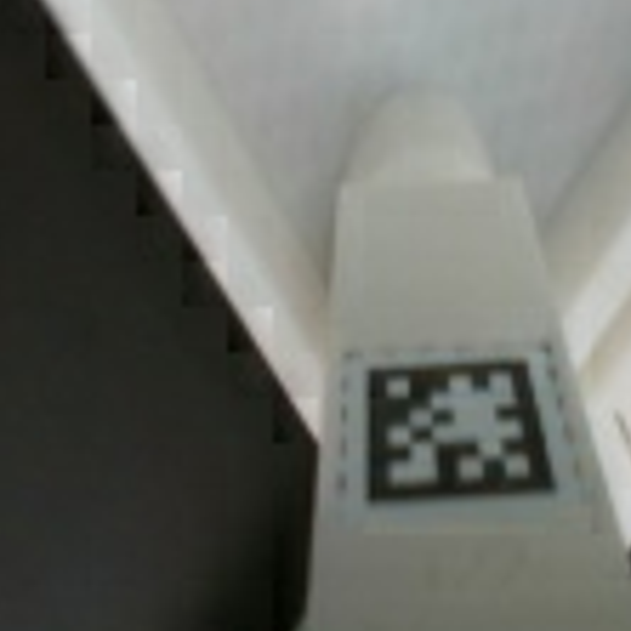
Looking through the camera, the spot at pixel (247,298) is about sixteen centimetres away.
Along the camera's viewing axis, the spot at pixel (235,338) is twenty centimetres out.
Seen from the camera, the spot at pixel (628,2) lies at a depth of eighteen centimetres.
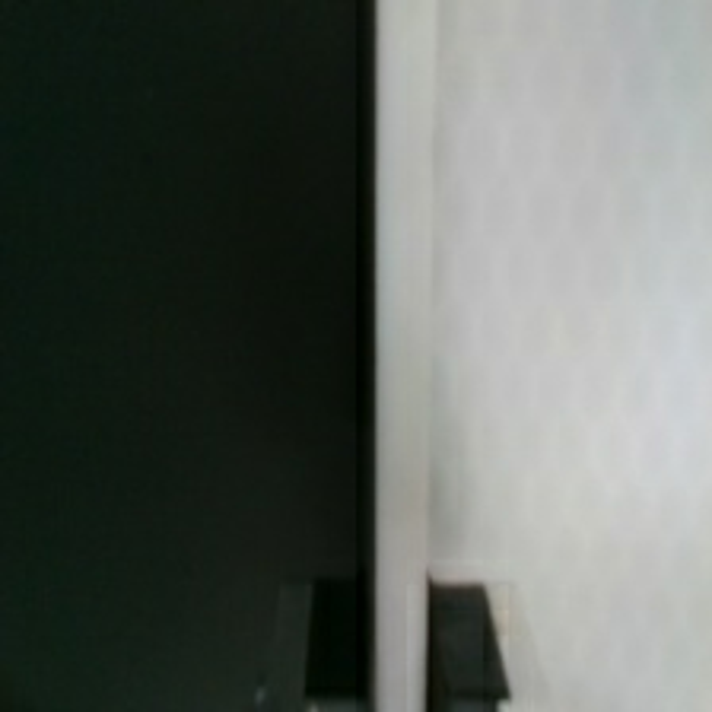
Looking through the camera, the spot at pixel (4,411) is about ten centimetres away.
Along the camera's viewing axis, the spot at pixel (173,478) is ten centimetres out.
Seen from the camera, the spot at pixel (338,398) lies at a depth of ten centimetres.
